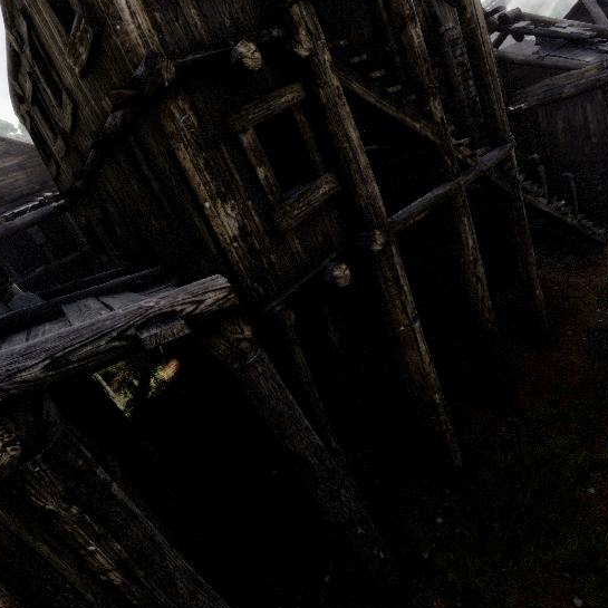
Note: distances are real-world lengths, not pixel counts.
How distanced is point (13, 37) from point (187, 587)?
9015 mm

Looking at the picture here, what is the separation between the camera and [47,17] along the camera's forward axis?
181 inches

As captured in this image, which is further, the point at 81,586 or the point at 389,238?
the point at 389,238

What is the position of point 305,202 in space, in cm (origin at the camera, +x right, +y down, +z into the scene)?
(1, -138, 477)

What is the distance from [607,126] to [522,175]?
25.6ft

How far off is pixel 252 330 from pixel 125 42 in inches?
128

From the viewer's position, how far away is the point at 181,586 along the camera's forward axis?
3.63 m

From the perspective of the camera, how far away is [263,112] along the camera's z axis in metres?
4.33

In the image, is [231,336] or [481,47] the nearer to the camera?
[231,336]

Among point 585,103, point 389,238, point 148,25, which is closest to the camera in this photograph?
point 148,25

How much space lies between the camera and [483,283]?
740cm

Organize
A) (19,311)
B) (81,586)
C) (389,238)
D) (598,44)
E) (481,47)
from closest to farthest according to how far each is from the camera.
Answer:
(81,586) → (19,311) → (389,238) → (481,47) → (598,44)

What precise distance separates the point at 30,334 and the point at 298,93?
440 cm

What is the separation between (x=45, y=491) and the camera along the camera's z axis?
2.85m

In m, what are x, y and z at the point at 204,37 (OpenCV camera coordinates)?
(-1.13, -3.03, 3.91)

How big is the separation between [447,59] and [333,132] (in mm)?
7585

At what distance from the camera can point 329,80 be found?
4703 millimetres

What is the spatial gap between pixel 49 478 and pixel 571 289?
12.8m

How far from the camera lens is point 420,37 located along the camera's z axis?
228 inches

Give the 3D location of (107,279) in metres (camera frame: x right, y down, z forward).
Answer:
(-3.90, -0.49, 6.93)

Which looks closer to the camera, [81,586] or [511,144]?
[81,586]

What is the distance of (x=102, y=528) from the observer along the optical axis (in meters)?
3.10

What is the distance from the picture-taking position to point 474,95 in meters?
11.0
